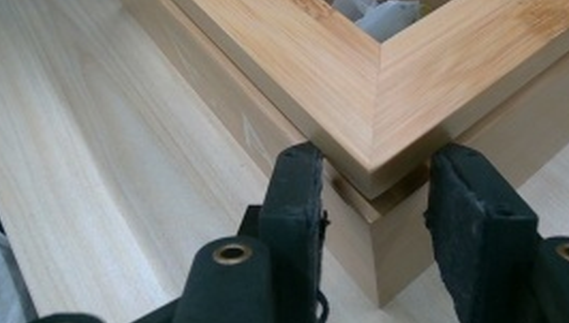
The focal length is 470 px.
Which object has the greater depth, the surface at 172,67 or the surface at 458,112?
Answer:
surface at 172,67
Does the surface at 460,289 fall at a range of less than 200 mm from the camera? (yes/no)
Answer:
Yes
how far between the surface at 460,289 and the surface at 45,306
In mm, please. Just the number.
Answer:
170
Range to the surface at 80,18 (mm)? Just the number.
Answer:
285
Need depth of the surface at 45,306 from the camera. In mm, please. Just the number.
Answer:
191
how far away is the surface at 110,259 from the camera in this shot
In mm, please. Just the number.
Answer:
196
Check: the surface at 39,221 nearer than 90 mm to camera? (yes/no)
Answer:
No
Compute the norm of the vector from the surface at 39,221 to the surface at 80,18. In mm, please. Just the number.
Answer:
132
